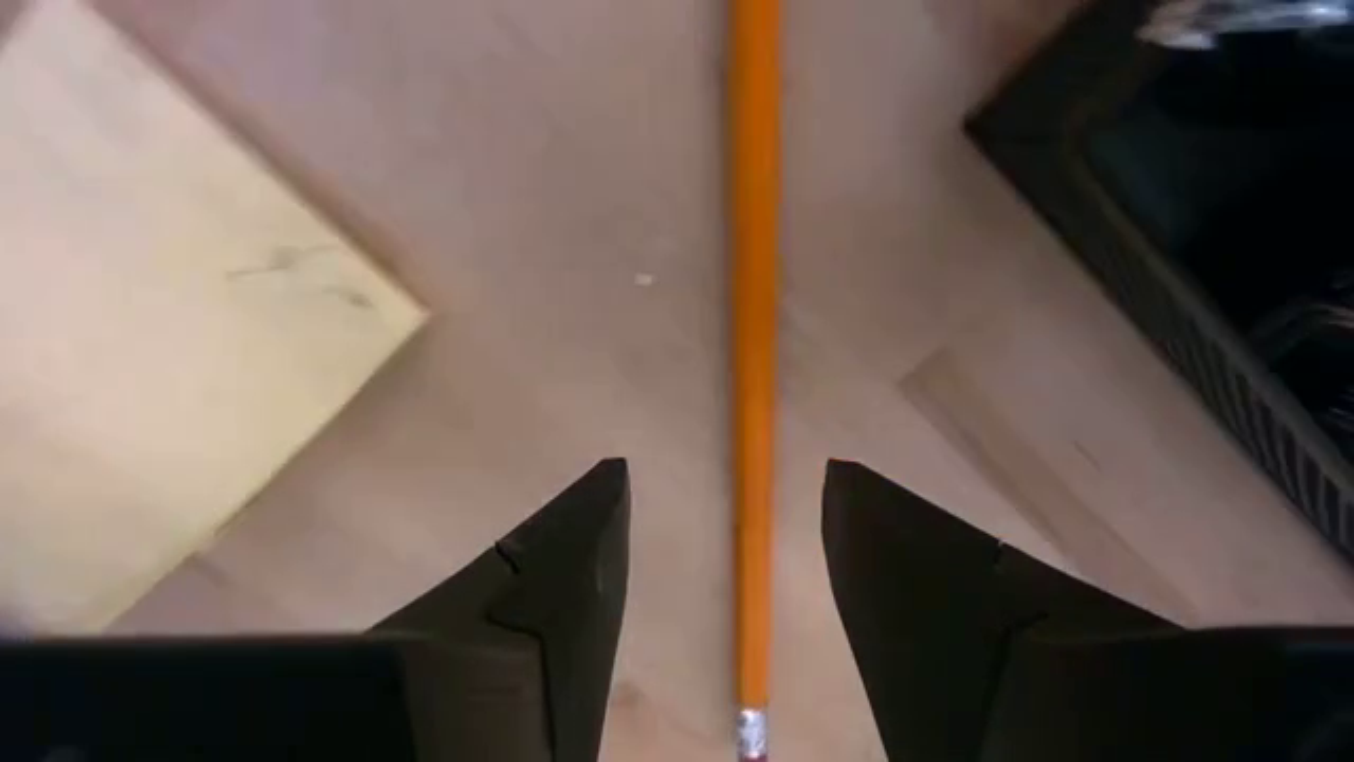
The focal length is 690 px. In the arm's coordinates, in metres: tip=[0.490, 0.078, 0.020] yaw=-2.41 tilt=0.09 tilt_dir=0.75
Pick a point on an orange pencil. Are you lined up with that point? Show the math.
Orange pencil: pixel (752, 363)
Spot straight below the gripper: (741, 426)
Offset right in the image ≈ 0.001 m
Offset up in the image ≈ 0.013 m
Image right, in the arm's axes = (cos(yaw), sin(yaw)) = (cos(-2.41), sin(-2.41)) = (-0.744, -0.668)
Image up, in the arm's axes = (-sin(yaw), cos(yaw)) = (0.668, -0.744)
Move = offset right * image right + offset up * image up = 0.001 * (-0.744, -0.668) + 0.013 * (0.668, -0.744) = (0.008, -0.010) m
New position = tip + move = (0.490, 0.078) + (0.008, -0.010) = (0.498, 0.068) m
Length of the move = sqrt(0.008^2 + (-0.010)^2) = 0.013 m
Lined up (within 0.02 m)? 0.013 < 0.02, so yes
